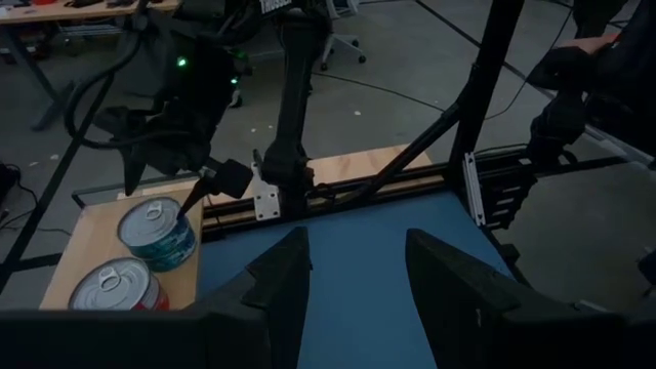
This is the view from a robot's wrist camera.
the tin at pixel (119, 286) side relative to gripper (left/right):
left
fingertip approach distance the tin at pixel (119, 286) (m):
0.21
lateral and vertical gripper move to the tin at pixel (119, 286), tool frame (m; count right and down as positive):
-0.25, 0.18
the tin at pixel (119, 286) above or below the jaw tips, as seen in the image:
below
